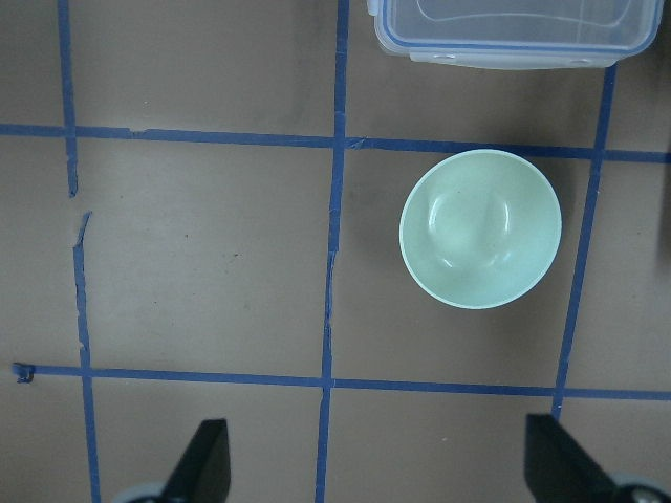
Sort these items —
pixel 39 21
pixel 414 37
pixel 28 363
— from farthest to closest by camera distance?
pixel 28 363
pixel 39 21
pixel 414 37

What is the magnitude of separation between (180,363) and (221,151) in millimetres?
218

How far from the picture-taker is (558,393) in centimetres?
50.1

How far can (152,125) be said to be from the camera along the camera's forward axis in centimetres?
44.2

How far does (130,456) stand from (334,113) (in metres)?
0.416

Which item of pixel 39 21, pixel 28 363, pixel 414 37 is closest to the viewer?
pixel 414 37

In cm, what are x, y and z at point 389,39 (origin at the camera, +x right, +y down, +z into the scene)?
(3.8, -15.5, 35.5)

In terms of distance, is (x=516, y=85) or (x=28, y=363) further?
(x=28, y=363)

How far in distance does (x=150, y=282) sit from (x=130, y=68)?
198mm

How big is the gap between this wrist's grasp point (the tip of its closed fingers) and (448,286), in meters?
0.292

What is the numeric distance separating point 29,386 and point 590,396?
0.580 metres

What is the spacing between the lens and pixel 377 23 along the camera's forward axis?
1.167 ft

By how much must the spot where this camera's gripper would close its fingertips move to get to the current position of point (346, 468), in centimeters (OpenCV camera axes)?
(-0.2, 17.6, 36.2)

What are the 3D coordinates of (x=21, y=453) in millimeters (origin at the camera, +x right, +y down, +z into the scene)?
(-341, 218, 522)

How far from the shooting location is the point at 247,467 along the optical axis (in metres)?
0.523

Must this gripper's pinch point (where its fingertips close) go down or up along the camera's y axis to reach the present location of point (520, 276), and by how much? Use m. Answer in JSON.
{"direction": "up", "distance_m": 0.036}

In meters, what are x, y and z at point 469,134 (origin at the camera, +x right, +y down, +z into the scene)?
(0.120, -0.107, 0.444)

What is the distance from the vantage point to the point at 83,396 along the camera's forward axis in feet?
1.659

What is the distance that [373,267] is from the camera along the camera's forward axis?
0.473m

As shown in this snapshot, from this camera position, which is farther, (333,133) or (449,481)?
(449,481)

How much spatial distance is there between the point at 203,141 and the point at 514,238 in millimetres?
298

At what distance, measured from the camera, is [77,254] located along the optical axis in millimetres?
471

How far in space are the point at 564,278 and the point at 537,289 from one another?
28mm

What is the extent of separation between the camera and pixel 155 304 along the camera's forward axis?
1.581ft

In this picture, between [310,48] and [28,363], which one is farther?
[28,363]

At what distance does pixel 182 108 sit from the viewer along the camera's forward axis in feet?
1.441

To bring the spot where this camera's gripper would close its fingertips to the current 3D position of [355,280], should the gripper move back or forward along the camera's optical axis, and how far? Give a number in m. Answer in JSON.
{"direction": "forward", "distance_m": 0.315}
